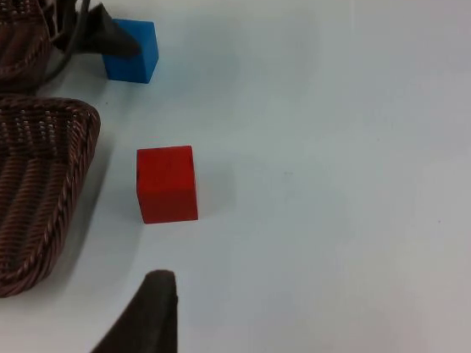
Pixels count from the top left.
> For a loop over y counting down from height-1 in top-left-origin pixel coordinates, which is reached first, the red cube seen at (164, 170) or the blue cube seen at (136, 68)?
the red cube
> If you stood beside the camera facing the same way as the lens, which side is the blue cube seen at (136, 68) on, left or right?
left
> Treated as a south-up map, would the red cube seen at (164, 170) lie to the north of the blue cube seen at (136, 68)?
yes
